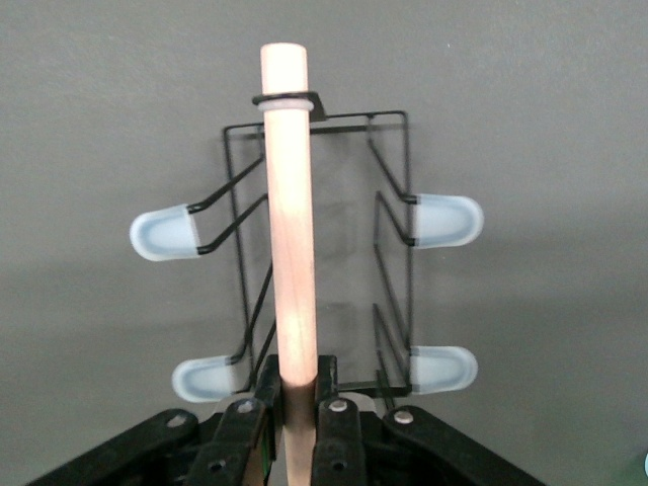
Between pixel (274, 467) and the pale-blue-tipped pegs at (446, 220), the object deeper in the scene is pixel (274, 467).
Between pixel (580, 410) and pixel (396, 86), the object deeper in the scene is pixel (580, 410).
